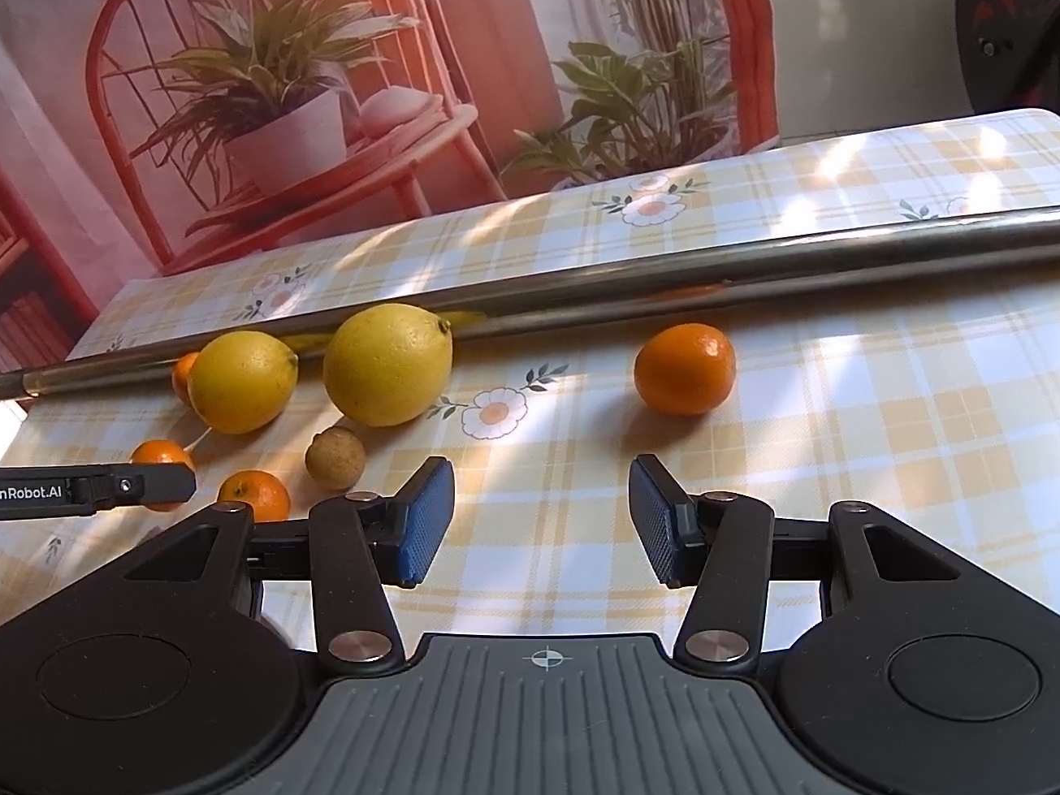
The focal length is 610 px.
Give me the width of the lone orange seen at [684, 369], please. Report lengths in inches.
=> 1.6 in
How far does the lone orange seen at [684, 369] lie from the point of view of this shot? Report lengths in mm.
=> 220 mm
